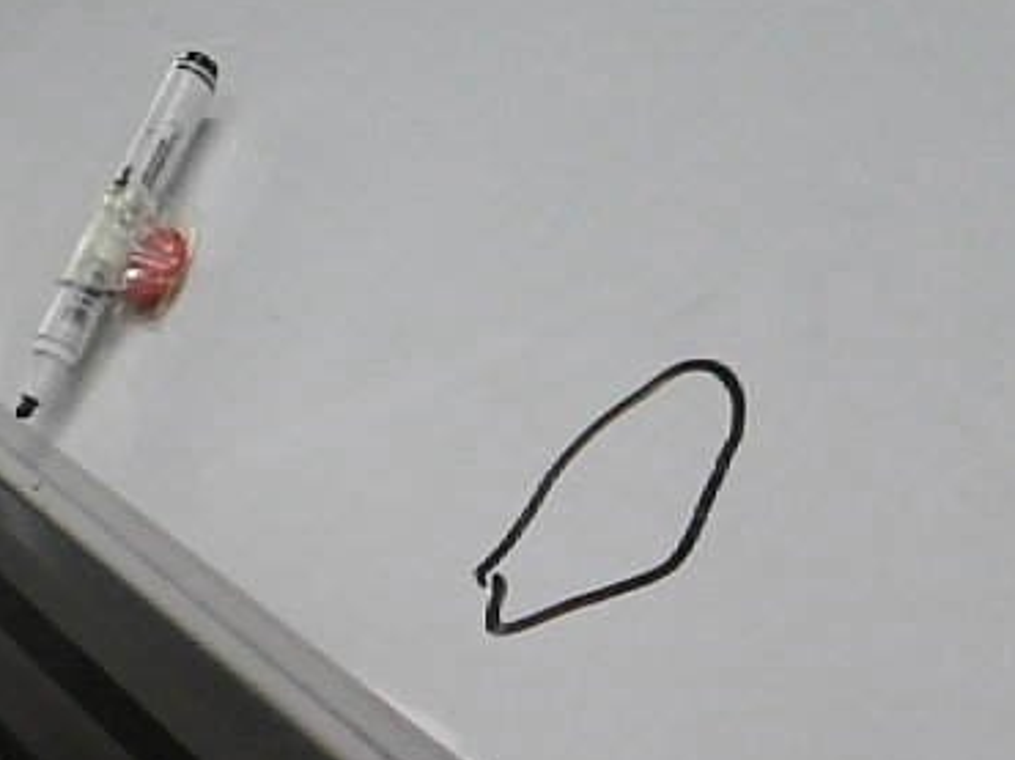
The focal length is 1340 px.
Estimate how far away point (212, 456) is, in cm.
40.2
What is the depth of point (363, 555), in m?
0.360
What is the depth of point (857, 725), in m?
0.281
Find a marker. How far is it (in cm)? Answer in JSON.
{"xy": [130, 259], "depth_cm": 43.2}
